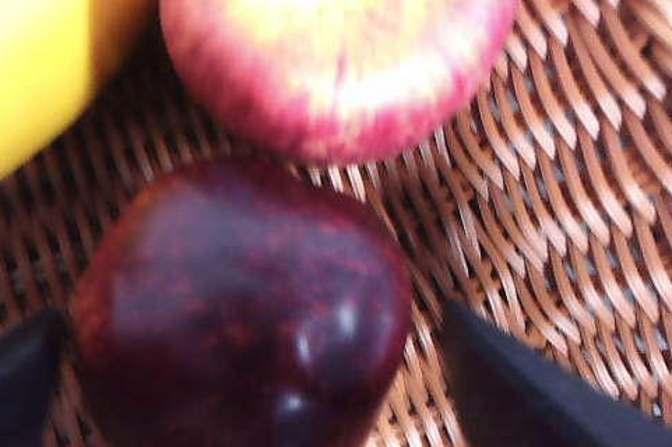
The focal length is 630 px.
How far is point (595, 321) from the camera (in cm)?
14.7
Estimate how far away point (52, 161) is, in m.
0.161
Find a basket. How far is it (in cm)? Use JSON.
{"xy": [539, 210], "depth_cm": 15.1}
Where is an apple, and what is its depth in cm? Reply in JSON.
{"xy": [240, 303], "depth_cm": 9.2}
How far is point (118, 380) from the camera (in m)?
0.095
